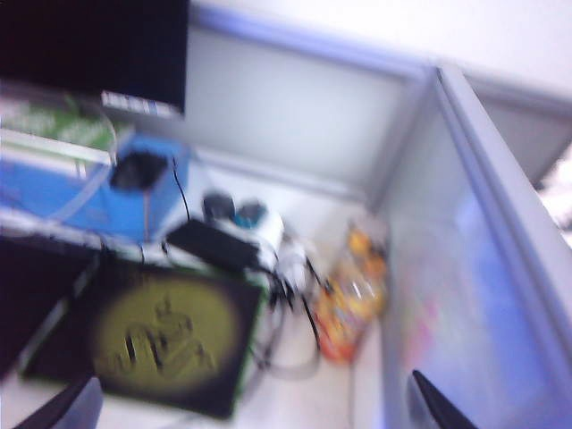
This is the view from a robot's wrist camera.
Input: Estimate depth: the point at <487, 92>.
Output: Approximately 26.9 in.
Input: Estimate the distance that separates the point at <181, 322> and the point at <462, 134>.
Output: Approximately 18.6 in.
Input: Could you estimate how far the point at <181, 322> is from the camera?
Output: Approximately 24.5 in.
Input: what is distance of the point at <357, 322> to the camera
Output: Approximately 24.7 in.
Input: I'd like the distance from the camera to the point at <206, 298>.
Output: Approximately 26.1 in.
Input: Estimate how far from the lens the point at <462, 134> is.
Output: Approximately 18.6 in.
